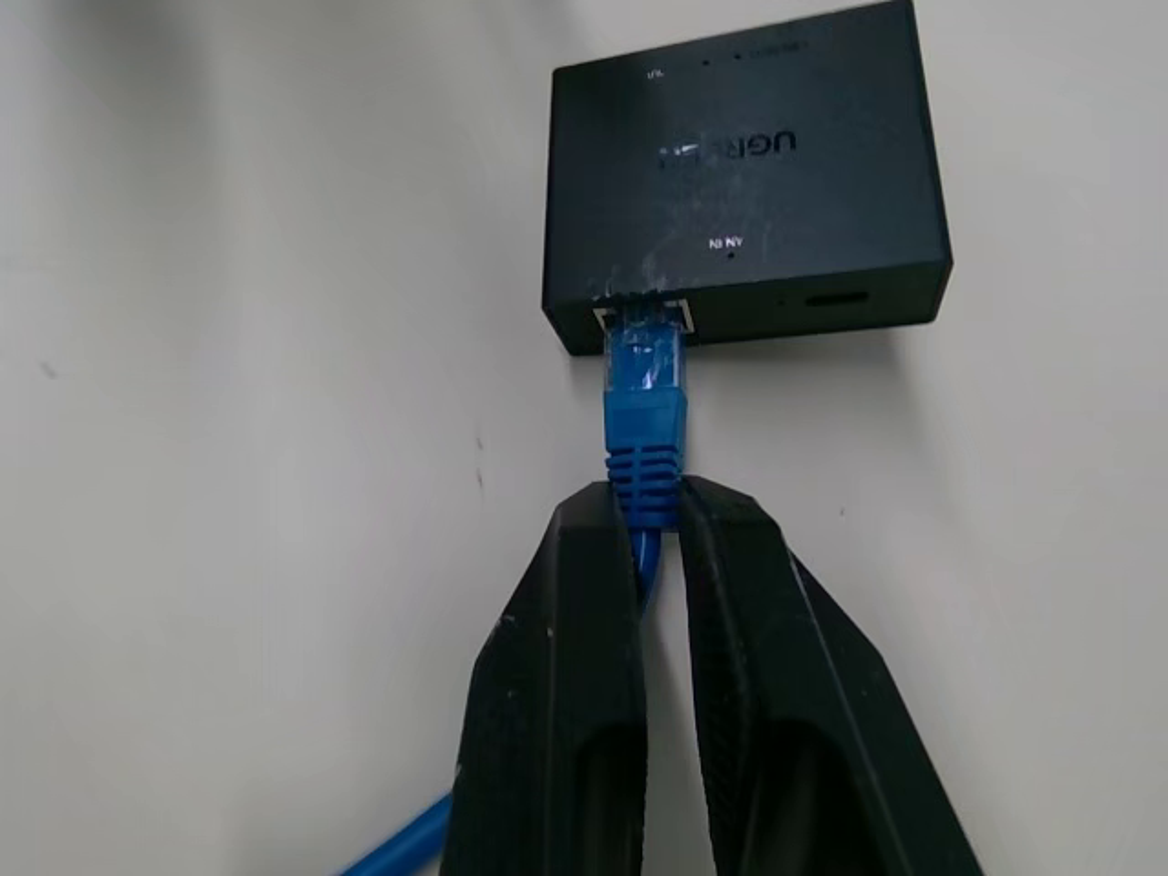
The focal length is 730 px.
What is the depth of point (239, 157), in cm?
14.4
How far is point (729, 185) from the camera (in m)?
0.10
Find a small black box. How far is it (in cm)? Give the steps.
Pixel: (747, 176)
Opposite edges: (545, 213), (937, 157)
Apparent size = √((937 - 545)² + (213 - 157)²) = 396 px
Real size ≈ 5.2 cm
Depth = focal length × real size / apparent size = 730 × 5.2 / 396 = 9.6 cm
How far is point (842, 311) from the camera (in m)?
0.10
